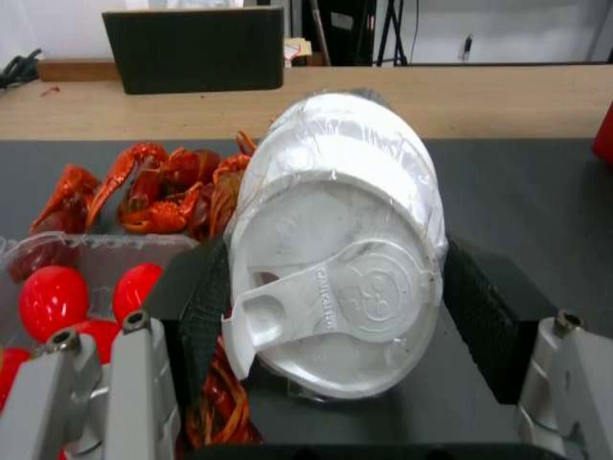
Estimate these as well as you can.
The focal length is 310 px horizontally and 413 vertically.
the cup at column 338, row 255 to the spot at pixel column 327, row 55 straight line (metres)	2.42
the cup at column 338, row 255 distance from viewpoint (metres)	0.10
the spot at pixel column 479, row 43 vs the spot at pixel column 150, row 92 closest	spot at pixel column 150, row 92
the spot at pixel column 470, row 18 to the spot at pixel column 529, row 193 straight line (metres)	2.52
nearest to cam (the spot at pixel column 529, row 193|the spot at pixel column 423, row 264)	spot at pixel column 423, row 264
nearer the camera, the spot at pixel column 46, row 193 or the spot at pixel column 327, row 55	spot at pixel column 46, row 193
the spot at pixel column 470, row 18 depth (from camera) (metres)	2.25
